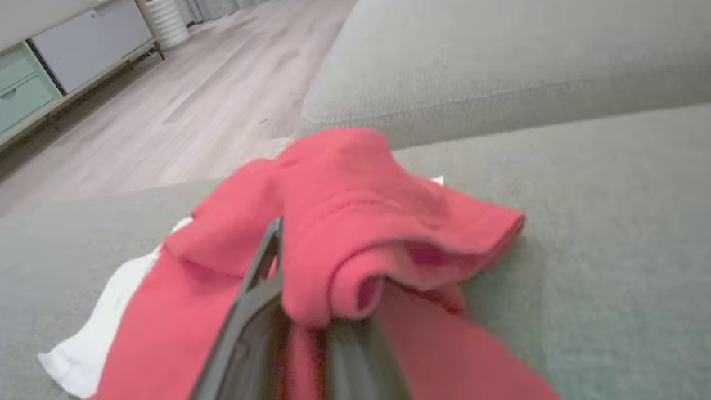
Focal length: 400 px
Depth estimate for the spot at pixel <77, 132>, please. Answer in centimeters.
189.6 cm
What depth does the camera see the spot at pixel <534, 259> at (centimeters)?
18.2 cm
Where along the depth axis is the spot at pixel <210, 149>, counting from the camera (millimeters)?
1297 mm
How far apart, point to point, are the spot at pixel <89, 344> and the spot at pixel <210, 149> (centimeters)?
118.8 cm
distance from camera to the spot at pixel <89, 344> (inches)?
7.4 in
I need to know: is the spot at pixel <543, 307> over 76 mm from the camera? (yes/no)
yes
